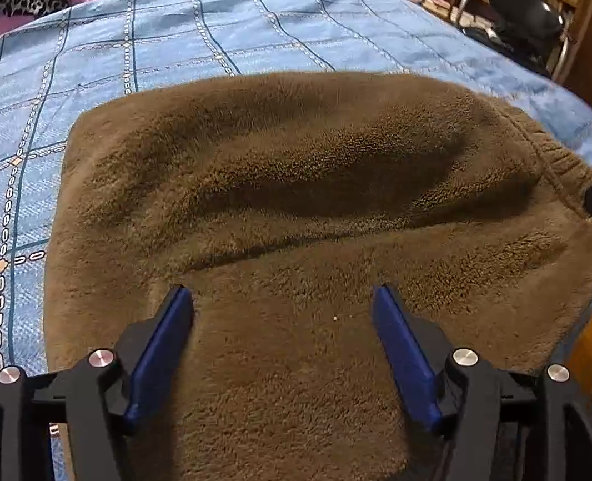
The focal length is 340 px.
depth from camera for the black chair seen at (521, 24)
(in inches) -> around 45.1 inches
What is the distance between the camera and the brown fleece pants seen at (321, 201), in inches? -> around 5.6 inches
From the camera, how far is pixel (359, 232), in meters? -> around 0.142 meters
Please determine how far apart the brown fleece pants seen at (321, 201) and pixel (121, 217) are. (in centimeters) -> around 8.2 centimeters
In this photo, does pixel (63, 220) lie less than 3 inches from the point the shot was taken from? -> nope
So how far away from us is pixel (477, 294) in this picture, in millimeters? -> around 128 millimeters
